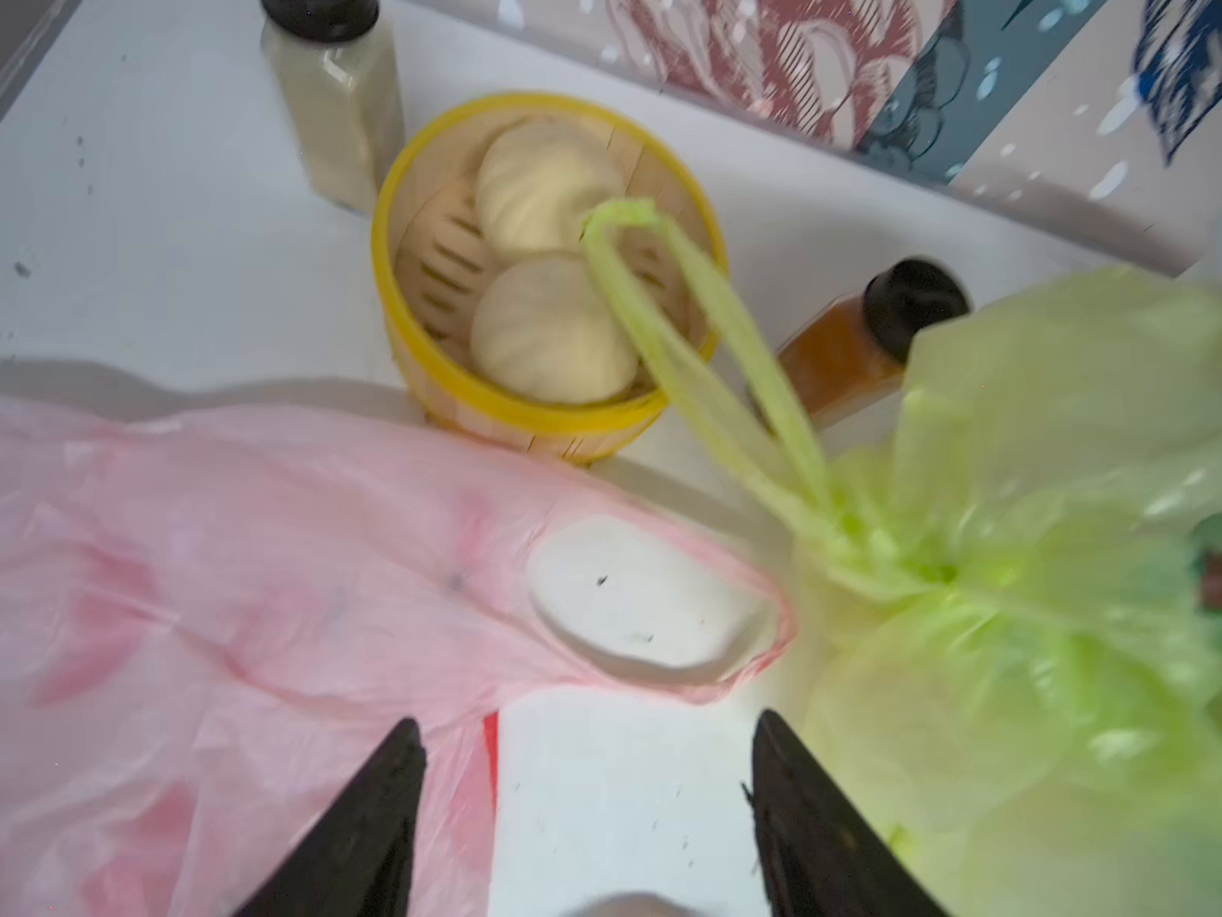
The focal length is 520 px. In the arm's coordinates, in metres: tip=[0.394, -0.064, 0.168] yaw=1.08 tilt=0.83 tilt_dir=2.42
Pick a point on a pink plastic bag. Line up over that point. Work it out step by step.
Pink plastic bag: at (156, 616)
Going straight down, the gripper lands at: (501, 681)
Offset right in the image ≈ -0.139 m
Offset up in the image ≈ 0.025 m
Image right, in the arm's axes = (cos(yaw), sin(yaw)) = (cos(1.08), sin(1.08)) = (0.471, 0.882)
Image up, in the arm's axes = (-sin(yaw), cos(yaw)) = (-0.882, 0.471)
Move = offset right × image right + offset up × image up = -0.139 × (0.471, 0.882) + 0.025 × (-0.882, 0.471) = (-0.088, -0.111) m
Target = tip + move = (0.394, -0.064) + (-0.088, -0.111) = (0.306, -0.175) m
Length of the move = √((-0.088)² + (-0.111)²) = 0.142 m
Lined up to begin with (within 0.02 m)? 0.142 ≥ 0.02, so no
